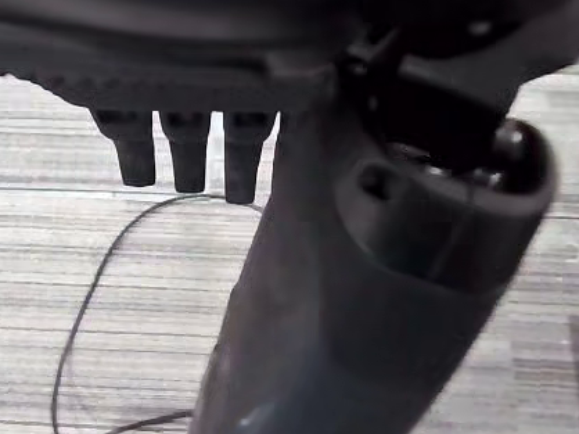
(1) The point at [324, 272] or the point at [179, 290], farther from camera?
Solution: point at [179, 290]
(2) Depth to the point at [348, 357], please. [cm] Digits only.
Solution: 7.2
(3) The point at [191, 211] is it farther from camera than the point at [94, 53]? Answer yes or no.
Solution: yes
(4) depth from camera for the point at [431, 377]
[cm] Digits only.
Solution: 7.6
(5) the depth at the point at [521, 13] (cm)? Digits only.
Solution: 4.8
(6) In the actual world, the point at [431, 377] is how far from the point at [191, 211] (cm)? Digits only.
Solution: 57.0
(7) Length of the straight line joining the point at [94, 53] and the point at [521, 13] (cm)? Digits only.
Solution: 4.8
